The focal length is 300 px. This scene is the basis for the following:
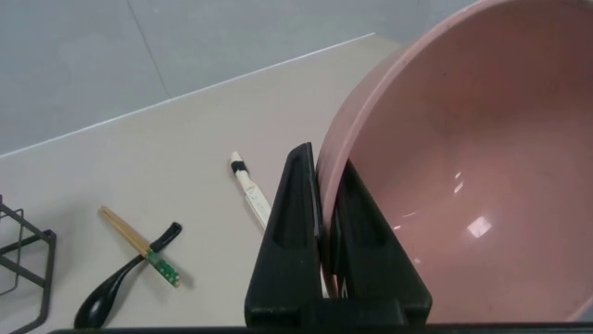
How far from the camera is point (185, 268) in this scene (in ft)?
1.214

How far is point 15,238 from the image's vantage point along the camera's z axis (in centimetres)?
42.1

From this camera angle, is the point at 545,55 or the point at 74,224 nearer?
the point at 545,55

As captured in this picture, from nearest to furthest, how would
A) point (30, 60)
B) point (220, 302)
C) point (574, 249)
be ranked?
point (574, 249) < point (220, 302) < point (30, 60)

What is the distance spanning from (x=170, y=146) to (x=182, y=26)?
9.78 inches

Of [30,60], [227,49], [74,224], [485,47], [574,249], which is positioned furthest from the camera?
[227,49]

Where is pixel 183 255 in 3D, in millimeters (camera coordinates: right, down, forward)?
(-143, 108, 385)

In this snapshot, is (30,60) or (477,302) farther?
(30,60)

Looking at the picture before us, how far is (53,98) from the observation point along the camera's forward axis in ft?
1.878

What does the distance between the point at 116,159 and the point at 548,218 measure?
591mm

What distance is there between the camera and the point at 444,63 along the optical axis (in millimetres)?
112

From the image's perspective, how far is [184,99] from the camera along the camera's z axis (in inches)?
26.26

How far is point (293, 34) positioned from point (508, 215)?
0.684m

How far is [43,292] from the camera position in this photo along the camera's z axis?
0.358 metres

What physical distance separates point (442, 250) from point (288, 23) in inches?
26.79

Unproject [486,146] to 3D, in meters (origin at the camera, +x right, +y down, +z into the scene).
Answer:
(0.091, -0.012, 0.143)

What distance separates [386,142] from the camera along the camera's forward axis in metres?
0.128

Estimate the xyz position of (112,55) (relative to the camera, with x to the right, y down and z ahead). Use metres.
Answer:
(-0.352, -0.223, 0.576)

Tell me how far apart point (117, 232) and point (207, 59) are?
0.414 m

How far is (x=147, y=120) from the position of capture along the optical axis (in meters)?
0.618

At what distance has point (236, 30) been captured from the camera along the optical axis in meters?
0.655

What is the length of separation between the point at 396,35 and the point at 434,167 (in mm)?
861

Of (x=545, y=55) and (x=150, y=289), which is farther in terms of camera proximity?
(x=150, y=289)
